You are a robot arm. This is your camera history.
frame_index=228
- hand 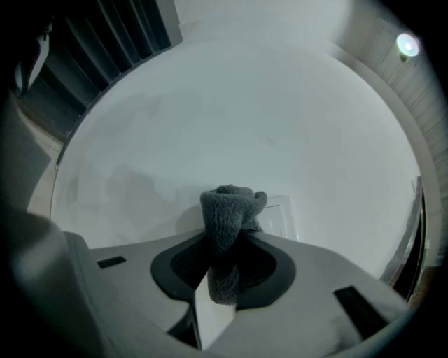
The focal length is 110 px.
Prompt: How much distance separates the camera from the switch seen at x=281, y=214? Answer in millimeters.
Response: 116 mm

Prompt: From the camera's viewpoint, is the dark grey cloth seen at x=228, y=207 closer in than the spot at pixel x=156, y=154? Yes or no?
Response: yes

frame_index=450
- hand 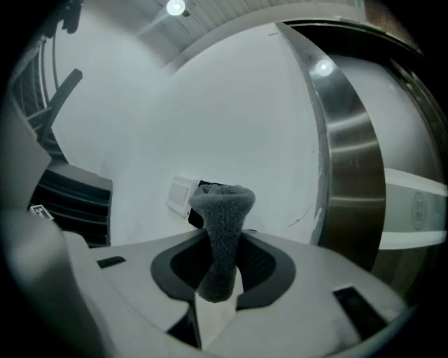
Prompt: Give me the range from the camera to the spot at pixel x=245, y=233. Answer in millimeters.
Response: 84 mm

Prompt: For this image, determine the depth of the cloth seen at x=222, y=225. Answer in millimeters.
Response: 78 mm

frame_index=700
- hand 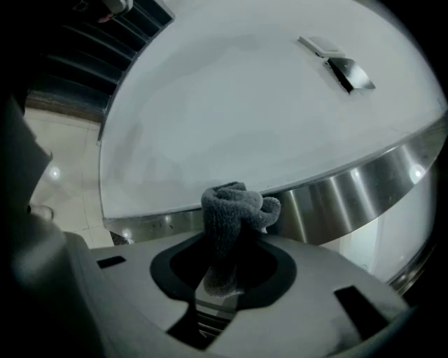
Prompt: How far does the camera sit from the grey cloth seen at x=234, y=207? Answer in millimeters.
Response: 82 mm

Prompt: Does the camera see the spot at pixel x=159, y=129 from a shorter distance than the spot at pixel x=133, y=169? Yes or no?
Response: yes

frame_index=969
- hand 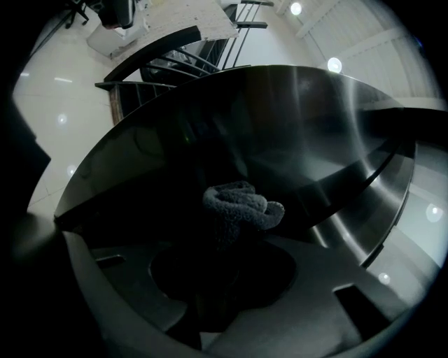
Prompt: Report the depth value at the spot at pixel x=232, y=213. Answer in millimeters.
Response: 84 mm

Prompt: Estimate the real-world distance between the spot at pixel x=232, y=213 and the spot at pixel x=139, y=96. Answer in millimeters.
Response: 1772 mm

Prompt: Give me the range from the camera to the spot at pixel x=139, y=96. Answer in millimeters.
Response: 945 mm

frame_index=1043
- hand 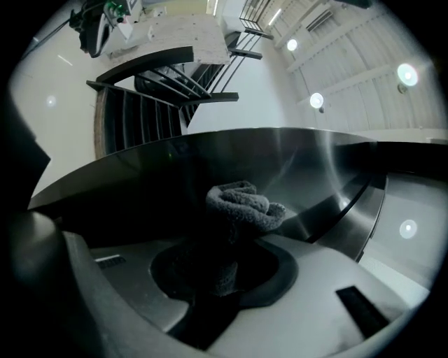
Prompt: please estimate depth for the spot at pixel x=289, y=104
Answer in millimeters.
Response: 3280 mm

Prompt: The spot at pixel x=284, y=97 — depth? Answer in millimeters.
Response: 3199 mm

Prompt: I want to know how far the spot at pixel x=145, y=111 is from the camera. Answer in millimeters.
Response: 1286 mm

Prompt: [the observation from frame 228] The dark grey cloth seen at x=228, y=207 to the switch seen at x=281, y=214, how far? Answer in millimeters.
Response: 80 mm

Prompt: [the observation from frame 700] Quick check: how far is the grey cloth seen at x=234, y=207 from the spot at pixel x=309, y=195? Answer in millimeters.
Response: 99 mm

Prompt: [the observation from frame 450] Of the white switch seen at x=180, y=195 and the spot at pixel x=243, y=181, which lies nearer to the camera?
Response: the spot at pixel x=243, y=181

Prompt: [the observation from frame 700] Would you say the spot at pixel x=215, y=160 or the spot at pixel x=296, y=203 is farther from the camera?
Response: the spot at pixel x=215, y=160

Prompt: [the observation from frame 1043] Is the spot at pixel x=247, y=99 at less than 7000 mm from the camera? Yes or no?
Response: yes

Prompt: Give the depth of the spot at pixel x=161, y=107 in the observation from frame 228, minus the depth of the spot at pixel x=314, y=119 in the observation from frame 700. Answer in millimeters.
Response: 89 mm

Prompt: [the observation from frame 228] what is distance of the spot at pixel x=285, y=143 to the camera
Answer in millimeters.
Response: 146 mm

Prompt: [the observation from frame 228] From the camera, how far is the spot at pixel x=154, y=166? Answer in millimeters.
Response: 156 mm

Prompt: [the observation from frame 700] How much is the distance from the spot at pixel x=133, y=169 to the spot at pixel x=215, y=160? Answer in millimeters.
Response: 305 mm

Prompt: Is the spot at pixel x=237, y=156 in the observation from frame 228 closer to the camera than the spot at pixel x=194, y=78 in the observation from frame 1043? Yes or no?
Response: yes

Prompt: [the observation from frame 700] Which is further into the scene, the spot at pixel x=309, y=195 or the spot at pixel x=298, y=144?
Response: the spot at pixel x=298, y=144

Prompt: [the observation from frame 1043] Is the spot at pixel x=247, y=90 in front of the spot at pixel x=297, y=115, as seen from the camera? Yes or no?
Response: yes

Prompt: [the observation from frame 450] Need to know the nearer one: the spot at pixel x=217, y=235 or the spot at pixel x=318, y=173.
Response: the spot at pixel x=217, y=235

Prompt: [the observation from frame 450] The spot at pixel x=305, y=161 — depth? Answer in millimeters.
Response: 113 mm

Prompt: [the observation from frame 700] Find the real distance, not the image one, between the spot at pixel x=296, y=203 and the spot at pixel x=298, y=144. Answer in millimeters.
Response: 84 mm

